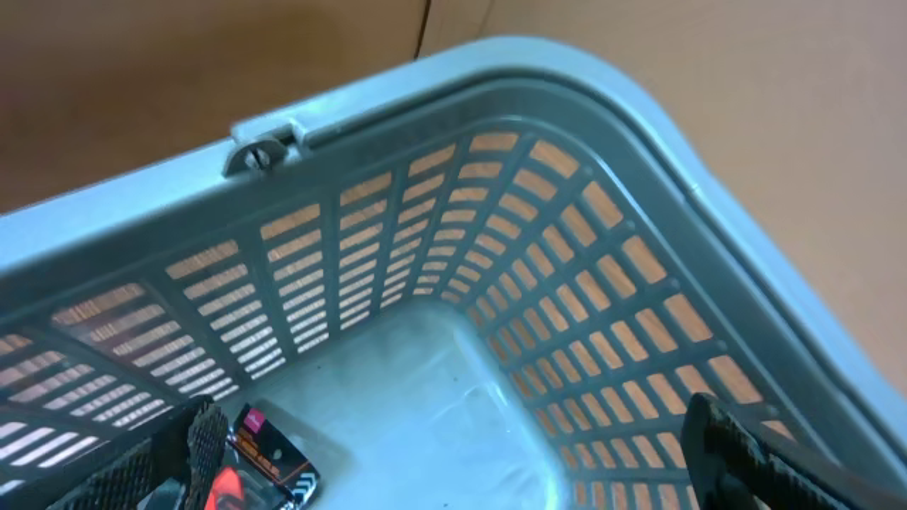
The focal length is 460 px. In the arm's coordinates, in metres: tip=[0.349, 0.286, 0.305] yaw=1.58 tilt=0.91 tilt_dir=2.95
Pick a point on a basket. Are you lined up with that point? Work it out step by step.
Basket: at (483, 189)
Where the gripper would land if lowered vertically: (359, 450)
Error right in the image ≈ 0.048 m
Error up in the image ≈ 0.139 m
Image right, in the arm's axes = (cos(yaw), sin(yaw)) = (cos(1.58), sin(1.58)) = (-0.009, 1.000)
Image up, in the arm's axes = (-sin(yaw), cos(yaw)) = (-1.000, -0.009)
Move = error right × image right + error up × image up = 0.048 × (-0.009, 1.000) + 0.139 × (-1.000, -0.009) = (-0.139, 0.047) m
New position = tip + move = (0.349, 0.286) + (-0.139, 0.047) = (0.210, 0.333) m
Length of the move = √((-0.139)² + 0.047²) = 0.147 m
Lined up (within 0.02 m)? 0.147 ≥ 0.02, so no
